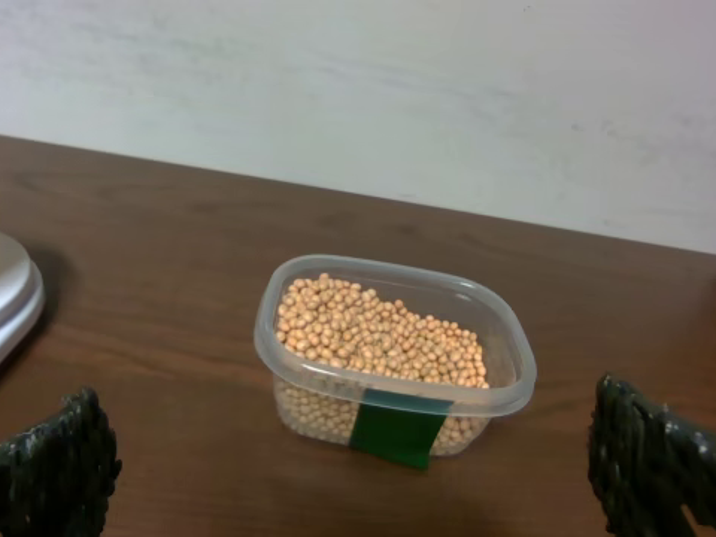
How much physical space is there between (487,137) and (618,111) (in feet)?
0.502

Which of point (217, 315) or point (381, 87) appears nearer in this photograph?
point (217, 315)

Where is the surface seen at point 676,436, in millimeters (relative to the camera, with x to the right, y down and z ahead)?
(46, 25, 72)

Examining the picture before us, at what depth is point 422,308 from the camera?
34.6cm

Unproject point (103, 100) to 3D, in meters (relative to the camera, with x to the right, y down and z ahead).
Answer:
(-0.297, -0.196, 0.550)

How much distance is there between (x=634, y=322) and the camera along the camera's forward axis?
0.483 m

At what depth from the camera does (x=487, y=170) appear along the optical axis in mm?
607

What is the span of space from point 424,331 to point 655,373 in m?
0.229

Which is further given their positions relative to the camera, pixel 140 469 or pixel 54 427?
pixel 140 469

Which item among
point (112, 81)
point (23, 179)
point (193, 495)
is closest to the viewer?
point (193, 495)

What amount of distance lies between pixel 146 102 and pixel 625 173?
0.589m

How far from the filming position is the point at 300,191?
23.28 inches

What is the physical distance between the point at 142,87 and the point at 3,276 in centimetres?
32.2

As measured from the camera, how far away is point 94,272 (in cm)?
38.8

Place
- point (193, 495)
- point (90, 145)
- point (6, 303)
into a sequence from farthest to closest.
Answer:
point (90, 145), point (6, 303), point (193, 495)

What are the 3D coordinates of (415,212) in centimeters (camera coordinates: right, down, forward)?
(7.0, -6.9, 60.2)

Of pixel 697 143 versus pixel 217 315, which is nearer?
pixel 217 315

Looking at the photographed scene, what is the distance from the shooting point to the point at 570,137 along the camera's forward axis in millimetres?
588

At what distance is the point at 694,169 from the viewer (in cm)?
61.3

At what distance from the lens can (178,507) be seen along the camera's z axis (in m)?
0.242

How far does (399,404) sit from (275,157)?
1.387ft

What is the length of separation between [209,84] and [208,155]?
8.5 centimetres

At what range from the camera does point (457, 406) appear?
24.6cm
